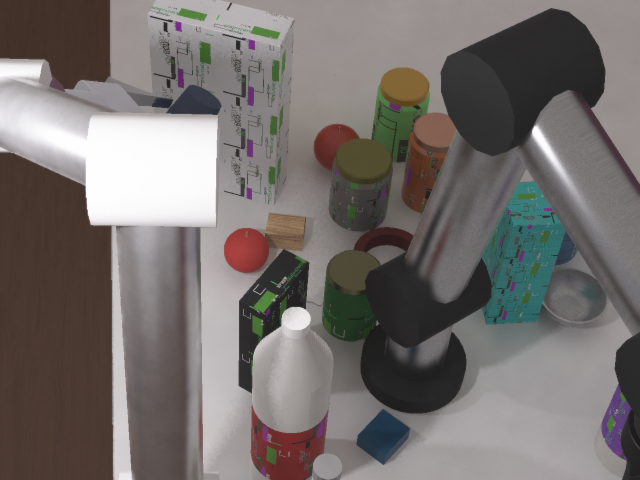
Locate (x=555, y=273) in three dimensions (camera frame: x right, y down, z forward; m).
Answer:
(0.325, 0.046, 1.697)

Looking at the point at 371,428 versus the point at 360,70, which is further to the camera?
the point at 360,70

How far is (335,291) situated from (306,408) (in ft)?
0.86

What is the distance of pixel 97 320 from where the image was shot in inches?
104.51

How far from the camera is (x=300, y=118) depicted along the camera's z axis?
1904 mm

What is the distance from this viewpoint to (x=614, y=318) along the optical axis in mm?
1688

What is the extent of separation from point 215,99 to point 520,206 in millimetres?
406

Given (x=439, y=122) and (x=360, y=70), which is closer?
(x=439, y=122)

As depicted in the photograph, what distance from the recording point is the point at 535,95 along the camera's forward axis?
1093mm

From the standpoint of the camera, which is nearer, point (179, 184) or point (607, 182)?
point (179, 184)

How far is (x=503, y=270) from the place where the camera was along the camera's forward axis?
5.175 ft

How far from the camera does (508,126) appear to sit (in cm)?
109.8

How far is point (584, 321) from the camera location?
1641mm

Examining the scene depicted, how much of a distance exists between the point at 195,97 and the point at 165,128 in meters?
0.50

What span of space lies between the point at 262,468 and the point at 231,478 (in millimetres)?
68

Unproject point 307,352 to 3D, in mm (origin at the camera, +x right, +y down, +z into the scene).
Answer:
(-13, 118, 1292)

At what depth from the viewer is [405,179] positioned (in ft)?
5.80
